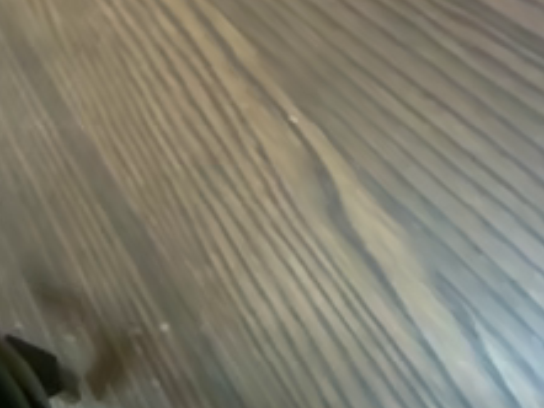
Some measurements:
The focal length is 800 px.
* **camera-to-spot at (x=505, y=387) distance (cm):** 25
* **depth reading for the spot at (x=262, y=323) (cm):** 28
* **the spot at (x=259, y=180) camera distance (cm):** 30
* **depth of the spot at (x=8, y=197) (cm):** 33
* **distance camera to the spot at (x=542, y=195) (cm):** 27
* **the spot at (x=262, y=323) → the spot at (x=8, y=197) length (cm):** 12
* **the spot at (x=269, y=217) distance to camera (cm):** 29
